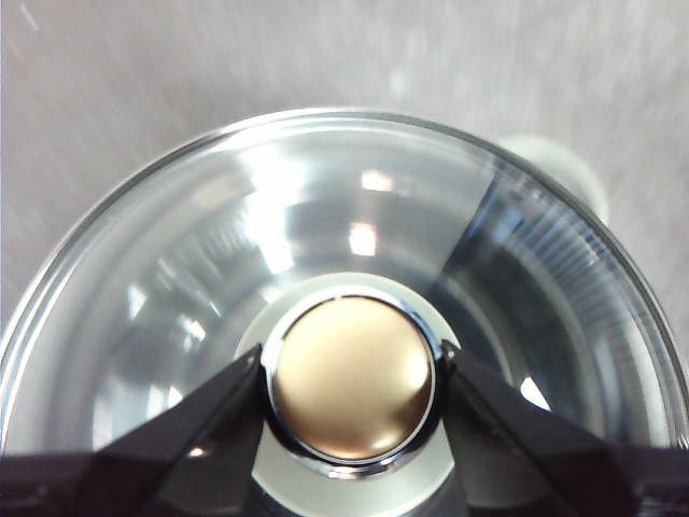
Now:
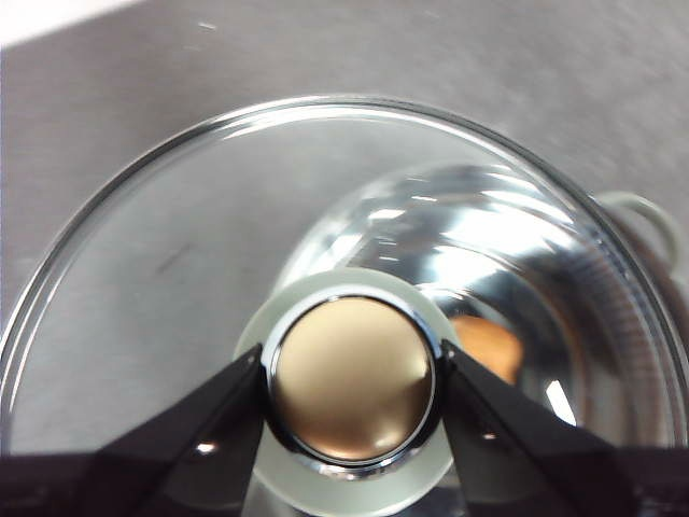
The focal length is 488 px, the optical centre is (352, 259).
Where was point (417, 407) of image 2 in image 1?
moved
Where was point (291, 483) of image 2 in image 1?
moved
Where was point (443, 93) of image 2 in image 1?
[323, 51]
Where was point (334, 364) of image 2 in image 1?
moved
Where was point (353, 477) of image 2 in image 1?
moved
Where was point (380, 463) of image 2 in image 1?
moved
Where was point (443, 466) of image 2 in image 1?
moved
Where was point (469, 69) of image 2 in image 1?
[352, 17]
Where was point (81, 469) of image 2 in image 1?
on the gripper
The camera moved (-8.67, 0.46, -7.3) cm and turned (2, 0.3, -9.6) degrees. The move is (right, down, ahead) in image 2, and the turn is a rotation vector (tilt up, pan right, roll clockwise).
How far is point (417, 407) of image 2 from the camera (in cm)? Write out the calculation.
Same point in image 1: it moved, so can't triangulate
Depth by eye ~ 10.9 cm
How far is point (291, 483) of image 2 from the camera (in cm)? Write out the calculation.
Same point in image 1: it moved, so can't triangulate
Depth by eye ~ 11.8 cm
